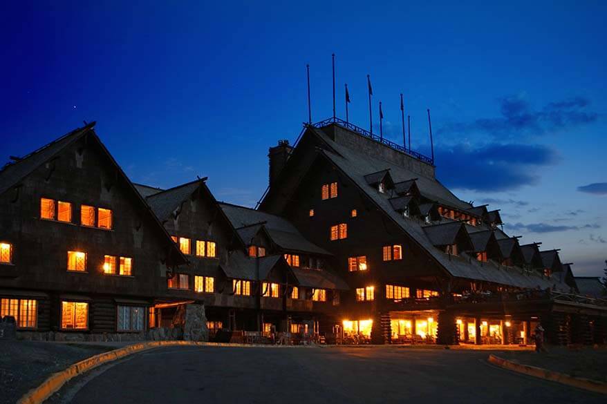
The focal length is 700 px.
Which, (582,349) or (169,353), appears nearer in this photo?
(169,353)

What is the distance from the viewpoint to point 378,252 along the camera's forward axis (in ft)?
207

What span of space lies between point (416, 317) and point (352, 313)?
21.4ft

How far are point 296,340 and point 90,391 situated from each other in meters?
38.0

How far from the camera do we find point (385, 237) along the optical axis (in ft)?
206

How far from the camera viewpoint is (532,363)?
27.4 meters

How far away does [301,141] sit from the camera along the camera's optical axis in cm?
7475

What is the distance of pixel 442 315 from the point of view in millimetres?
58844

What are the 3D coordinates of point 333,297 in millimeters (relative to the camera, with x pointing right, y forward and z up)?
(2748, 64062, -8717)

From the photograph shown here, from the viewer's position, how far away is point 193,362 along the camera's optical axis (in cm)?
2473

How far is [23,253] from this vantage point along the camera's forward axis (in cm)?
3950

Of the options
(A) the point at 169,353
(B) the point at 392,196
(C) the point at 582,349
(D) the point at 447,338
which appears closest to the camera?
(A) the point at 169,353

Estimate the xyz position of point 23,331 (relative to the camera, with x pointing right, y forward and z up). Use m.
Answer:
(-15.62, 39.06, -7.24)

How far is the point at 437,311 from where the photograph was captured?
61.3 meters

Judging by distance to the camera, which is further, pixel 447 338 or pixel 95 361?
pixel 447 338

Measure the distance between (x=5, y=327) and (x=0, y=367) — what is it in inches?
677

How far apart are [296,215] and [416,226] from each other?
42.6ft

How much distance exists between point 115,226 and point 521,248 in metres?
51.0

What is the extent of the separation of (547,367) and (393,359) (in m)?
6.40

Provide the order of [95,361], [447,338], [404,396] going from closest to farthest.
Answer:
[404,396], [95,361], [447,338]

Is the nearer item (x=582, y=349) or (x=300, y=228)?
(x=582, y=349)

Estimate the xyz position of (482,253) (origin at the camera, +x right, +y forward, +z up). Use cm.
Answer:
(1765, 6925, -512)

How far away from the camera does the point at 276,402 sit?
16.3 m
